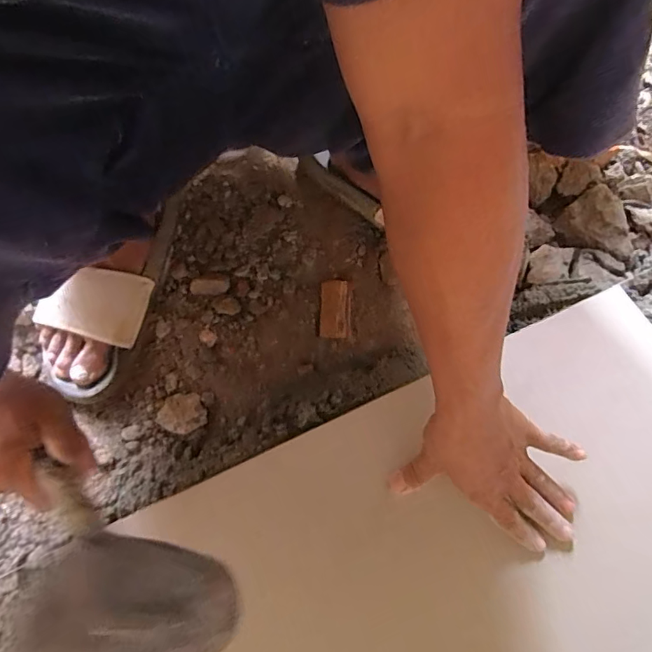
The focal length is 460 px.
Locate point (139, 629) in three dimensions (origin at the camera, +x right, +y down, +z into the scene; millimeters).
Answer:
(-70, 114, 180)

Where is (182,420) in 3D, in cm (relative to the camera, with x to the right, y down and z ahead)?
(-14.6, 9.5, 47.5)

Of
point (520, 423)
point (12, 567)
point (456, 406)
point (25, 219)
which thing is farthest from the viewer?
point (12, 567)

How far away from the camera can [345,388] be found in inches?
18.25

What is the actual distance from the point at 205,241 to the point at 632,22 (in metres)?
0.45

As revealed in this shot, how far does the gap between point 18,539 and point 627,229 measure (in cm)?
72.2

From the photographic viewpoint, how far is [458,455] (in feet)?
1.12

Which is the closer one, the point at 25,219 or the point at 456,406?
the point at 25,219

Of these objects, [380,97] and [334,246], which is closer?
[380,97]

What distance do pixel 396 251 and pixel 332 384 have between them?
23.2 centimetres

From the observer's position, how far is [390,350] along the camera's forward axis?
0.49m

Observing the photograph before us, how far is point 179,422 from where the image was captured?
47.6cm

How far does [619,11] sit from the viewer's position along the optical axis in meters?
0.19

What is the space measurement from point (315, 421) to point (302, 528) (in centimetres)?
14.3

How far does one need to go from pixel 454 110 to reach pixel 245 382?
367 mm

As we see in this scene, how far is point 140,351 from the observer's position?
51.2 centimetres

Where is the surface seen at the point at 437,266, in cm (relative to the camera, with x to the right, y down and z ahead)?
(5.9, -3.2, 24.2)

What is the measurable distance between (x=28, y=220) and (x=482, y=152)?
215 mm

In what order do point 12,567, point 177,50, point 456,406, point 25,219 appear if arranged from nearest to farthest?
1. point 25,219
2. point 177,50
3. point 456,406
4. point 12,567

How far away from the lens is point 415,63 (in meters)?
0.18

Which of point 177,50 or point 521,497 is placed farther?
point 521,497

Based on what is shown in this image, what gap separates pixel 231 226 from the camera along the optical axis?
555 millimetres

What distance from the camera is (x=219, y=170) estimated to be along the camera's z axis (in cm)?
57.6
